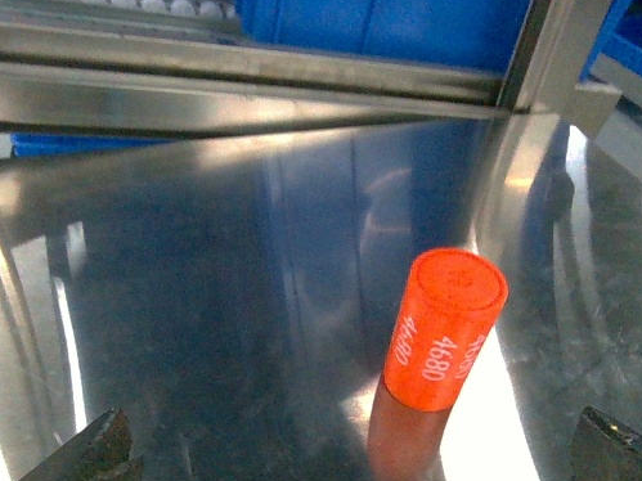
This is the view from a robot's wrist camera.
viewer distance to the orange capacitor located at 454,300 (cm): 23.9
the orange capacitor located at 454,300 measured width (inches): 1.7
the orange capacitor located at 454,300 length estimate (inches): 3.6
